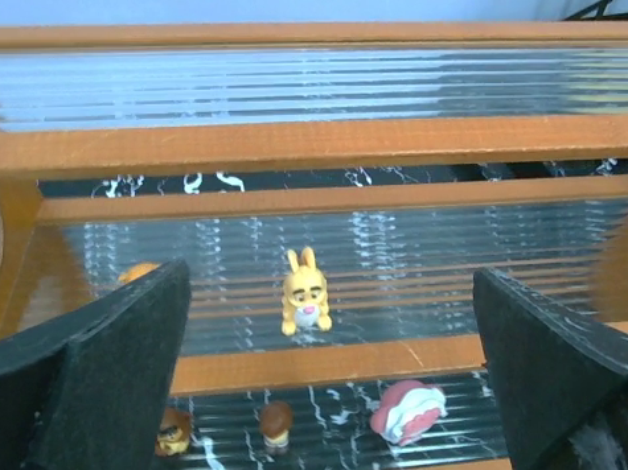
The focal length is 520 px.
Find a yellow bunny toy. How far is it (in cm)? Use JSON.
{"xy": [306, 295], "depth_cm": 28.0}
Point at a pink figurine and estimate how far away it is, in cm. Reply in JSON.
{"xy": [411, 407], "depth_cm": 35.9}
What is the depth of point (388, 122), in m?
0.223
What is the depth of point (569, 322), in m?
0.100
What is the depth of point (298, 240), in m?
0.355
